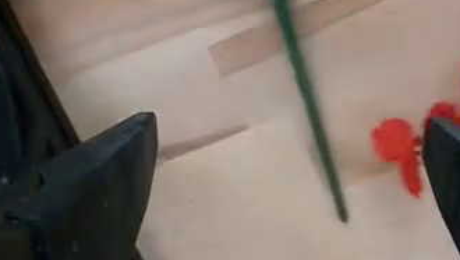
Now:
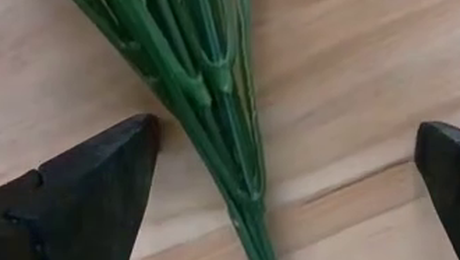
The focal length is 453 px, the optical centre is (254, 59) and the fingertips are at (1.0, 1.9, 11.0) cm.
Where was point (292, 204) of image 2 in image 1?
[306, 6]
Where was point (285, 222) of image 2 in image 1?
[303, 17]
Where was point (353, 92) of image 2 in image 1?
out of view
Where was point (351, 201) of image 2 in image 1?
[339, 4]
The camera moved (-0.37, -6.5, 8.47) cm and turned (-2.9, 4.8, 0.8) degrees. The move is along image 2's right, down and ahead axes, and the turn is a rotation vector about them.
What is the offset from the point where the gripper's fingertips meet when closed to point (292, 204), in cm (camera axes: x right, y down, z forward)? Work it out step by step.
Match in image 1: (306, 6)
Lens distortion: small
Without the rotation = (306, 6) rotated by (2.9, -4.8, -0.8) degrees = (267, -17)
Parallax in y = -17 - 204 = -221 px
Pixels from centre = -17 - 59 = -76 px
Depth = (focal length × move down - pixels from centre × move ahead) / parallax = (453 × (-6.5) - (-76) × 8.47) / (-221) = (-2944.5 - (-643.72)) / (-221) = -2300.78 / (-221) = 10.4 cm
Right of the camera = (x - centre x) × depth / focal length = (292 - 254) × 10.4 / 453 = 0.9 cm
Down from the camera = (y - centre y) × depth / focal length = (204 - 59) × 10.4 / 453 = 3.3 cm
From the fingertips = (right, down, depth) - fingertips = (0.9, 3.3, 10.4) - (1.0, 1.9, 11.0) = (-0.1, 1.4, -0.6) cm
Is that point where the fingertips would close? maybe
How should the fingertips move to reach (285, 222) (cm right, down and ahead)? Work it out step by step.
Match in image 1: (303, 17)
Lens distortion: small
Without the rotation = (303, 17) rotated by (2.9, -4.8, -0.8) degrees = (264, -6)
Parallax in y = -6 - 222 = -228 px
Pixels from centre = -6 - 59 = -65 px
Depth = (focal length × move down - pixels from centre × move ahead) / parallax = (453 × (-6.5) - (-65) × 8.47) / (-228) = (-2944.5 - (-550.55)) / (-228) = -2393.95 / (-228) = 10.5 cm
Right of the camera = (x - centre x) × depth / focal length = (285 - 254) × 10.5 / 453 = 0.7 cm
Down from the camera = (y - centre y) × depth / focal length = (222 - 59) × 10.5 / 453 = 3.8 cm
From the fingertips = (right, down, depth) - fingertips = (0.7, 3.8, 10.5) - (1.0, 1.9, 11.0) = (-0.3, 1.9, -0.5) cm
Is that point where the fingertips would close? maybe
